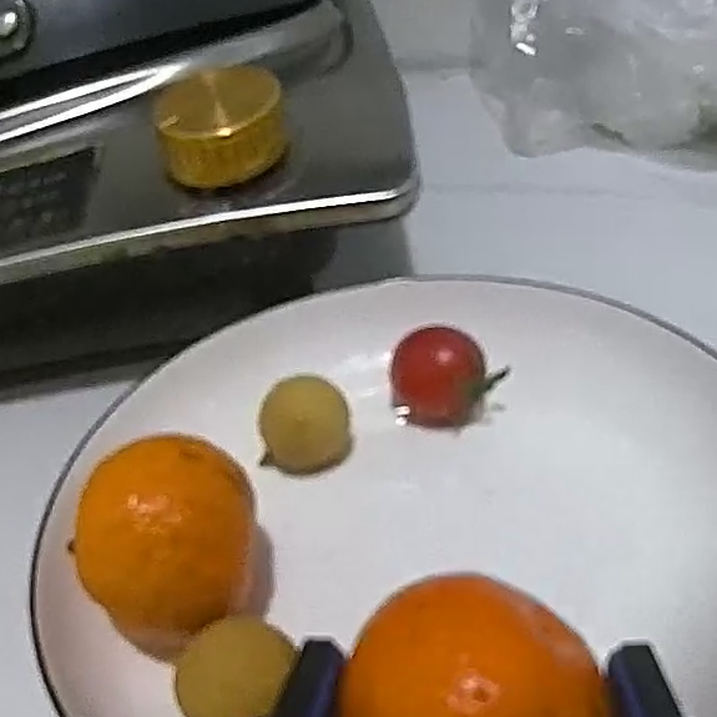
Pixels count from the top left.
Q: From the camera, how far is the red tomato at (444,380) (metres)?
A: around 0.201 metres
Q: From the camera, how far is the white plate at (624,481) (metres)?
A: around 0.197 metres
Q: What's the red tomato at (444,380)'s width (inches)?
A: around 1.1 inches
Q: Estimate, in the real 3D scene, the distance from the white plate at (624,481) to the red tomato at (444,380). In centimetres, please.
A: around 5.4 centimetres
